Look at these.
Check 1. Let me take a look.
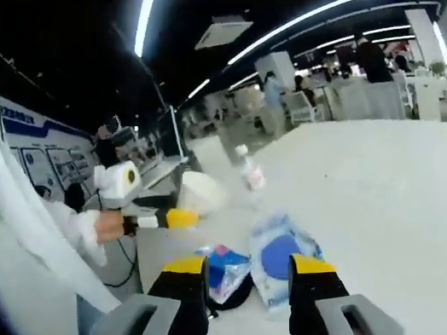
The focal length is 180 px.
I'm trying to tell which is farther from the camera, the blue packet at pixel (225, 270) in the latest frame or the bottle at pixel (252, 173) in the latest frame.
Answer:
the bottle
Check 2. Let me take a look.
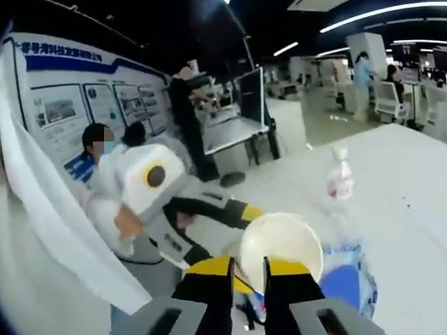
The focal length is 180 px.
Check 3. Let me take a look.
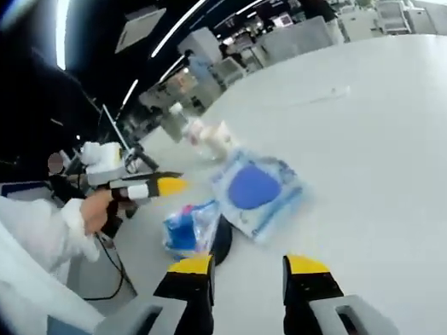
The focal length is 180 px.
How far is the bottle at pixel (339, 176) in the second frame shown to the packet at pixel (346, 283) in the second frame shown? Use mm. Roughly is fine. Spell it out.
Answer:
two hundred thirteen millimetres
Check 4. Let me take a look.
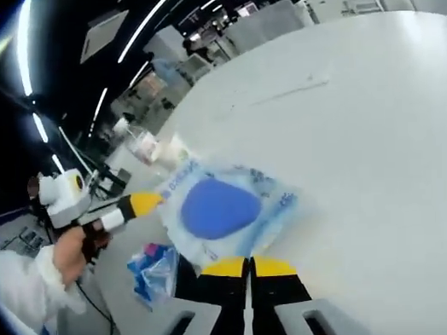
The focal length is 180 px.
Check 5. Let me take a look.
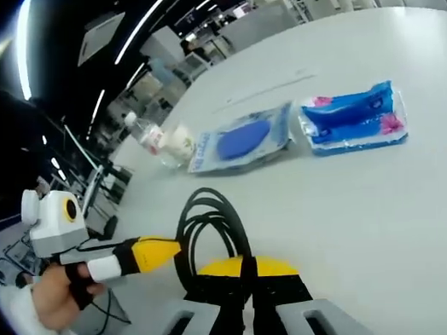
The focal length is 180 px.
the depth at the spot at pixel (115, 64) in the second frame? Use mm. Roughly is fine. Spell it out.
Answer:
two thousand four hundred sixteen millimetres
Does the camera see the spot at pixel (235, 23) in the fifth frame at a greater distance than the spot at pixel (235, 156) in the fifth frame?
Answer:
yep
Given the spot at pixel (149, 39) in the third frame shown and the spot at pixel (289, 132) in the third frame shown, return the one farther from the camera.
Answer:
the spot at pixel (149, 39) in the third frame shown
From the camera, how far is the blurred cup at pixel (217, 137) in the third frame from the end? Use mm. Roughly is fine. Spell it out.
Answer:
three hundred ninety-two millimetres
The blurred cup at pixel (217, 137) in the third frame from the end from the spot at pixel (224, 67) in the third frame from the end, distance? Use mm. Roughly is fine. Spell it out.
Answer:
two thousand nine hundred thirty-two millimetres
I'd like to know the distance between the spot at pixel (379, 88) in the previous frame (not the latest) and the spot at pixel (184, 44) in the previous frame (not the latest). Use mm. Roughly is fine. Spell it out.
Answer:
three thousand two hundred fifty-three millimetres
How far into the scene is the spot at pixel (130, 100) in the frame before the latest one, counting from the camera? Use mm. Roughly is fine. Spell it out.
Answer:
four thousand five hundred eight millimetres
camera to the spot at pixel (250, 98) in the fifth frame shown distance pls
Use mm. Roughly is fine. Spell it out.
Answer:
four hundred six millimetres
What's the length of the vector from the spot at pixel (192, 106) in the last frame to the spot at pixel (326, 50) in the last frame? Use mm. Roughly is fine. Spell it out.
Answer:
five hundred twenty-two millimetres
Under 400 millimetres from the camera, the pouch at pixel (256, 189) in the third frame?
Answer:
yep
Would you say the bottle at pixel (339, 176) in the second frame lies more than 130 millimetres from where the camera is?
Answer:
yep
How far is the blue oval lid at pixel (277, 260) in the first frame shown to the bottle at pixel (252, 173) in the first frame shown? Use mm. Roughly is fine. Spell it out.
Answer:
two hundred twenty-five millimetres
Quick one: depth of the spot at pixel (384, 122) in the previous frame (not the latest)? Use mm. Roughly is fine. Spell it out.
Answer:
one hundred fifty millimetres
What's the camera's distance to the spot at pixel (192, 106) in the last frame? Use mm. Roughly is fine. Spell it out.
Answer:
six hundred eighty-nine millimetres
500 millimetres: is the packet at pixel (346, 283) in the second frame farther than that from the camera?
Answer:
nope
